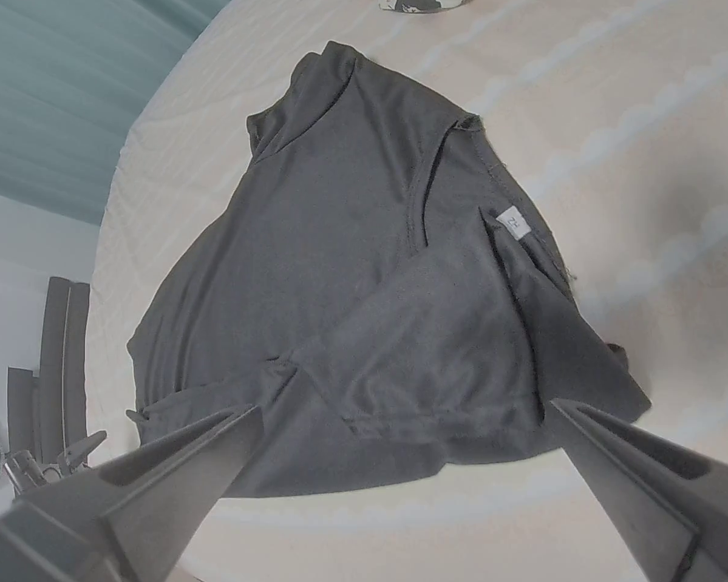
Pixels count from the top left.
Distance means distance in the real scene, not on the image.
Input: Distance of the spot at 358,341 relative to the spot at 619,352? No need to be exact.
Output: 150 millimetres
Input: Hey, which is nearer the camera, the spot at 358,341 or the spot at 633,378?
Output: the spot at 633,378
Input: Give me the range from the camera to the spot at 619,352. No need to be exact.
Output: 122 millimetres
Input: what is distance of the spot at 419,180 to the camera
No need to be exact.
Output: 205 millimetres
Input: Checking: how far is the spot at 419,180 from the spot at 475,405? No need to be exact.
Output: 147 millimetres
